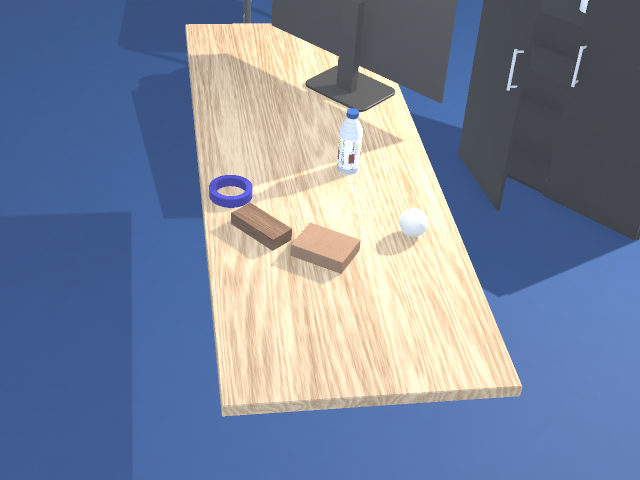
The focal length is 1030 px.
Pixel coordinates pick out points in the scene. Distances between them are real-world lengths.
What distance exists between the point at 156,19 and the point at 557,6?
2052 millimetres

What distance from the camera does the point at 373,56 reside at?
2.829 m

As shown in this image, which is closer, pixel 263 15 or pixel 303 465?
pixel 303 465

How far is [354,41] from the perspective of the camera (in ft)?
9.238

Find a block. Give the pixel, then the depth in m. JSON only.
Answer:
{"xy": [261, 226], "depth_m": 2.358}

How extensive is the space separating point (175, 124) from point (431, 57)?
169.2 centimetres

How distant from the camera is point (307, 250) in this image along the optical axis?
2.299 metres

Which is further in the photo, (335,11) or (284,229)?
(335,11)

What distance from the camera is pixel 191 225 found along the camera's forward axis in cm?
362.4

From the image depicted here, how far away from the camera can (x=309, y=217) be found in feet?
8.043

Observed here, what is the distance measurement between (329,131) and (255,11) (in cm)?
240.8

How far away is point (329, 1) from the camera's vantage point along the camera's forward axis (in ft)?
9.351

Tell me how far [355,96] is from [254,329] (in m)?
0.993

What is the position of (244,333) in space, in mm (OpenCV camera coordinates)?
(-155, 192, 2121)

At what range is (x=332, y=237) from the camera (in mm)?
2341

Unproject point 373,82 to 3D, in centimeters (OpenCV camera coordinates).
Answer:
(15.4, -45.2, 296.9)

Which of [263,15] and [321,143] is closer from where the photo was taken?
[321,143]

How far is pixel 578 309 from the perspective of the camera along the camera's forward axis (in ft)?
11.110

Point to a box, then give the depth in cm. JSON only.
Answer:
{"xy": [325, 248], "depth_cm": 230.7}
